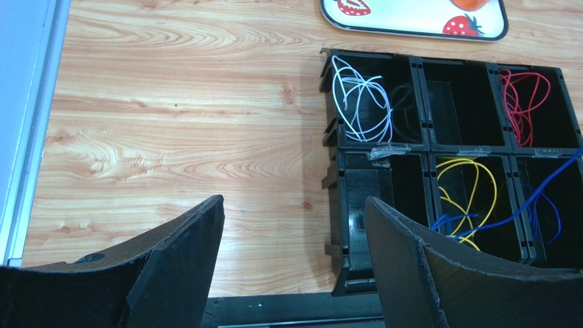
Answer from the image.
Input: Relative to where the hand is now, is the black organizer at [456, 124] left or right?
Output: right
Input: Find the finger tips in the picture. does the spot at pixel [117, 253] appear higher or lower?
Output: lower
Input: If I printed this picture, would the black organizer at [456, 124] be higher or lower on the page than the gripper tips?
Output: higher
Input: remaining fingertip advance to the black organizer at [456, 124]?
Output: 28.0 cm
